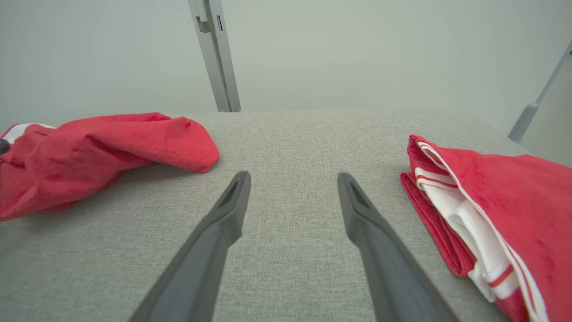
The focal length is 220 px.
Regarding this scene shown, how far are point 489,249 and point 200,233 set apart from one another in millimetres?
185

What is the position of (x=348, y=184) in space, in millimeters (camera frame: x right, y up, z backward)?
(27, -11, -95)

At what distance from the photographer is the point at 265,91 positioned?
2.225 ft

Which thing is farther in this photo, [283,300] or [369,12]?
[369,12]

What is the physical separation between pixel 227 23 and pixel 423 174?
0.591 meters

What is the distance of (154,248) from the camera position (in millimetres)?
182

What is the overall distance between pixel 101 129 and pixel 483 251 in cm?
31.1

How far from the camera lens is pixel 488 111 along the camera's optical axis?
0.699m

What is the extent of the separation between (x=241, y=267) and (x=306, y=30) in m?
0.595

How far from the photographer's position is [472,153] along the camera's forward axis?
207mm

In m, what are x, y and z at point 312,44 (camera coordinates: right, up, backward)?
(0.073, 0.312, -0.596)

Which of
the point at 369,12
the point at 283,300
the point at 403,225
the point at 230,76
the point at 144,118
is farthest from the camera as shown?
the point at 230,76

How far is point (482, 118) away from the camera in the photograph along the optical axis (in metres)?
0.713

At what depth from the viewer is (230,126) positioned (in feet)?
1.151

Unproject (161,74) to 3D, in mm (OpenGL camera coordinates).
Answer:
(-367, 255, -650)

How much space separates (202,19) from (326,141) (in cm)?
51.1

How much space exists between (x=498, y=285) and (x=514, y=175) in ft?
0.368

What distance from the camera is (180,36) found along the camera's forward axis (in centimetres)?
58.9

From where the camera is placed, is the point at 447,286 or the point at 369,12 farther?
the point at 369,12

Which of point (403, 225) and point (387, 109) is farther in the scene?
point (387, 109)

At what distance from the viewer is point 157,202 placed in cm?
22.0

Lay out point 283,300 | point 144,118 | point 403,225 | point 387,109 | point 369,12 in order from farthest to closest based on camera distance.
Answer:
1. point 369,12
2. point 387,109
3. point 144,118
4. point 403,225
5. point 283,300

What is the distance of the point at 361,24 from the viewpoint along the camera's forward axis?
22.26 inches
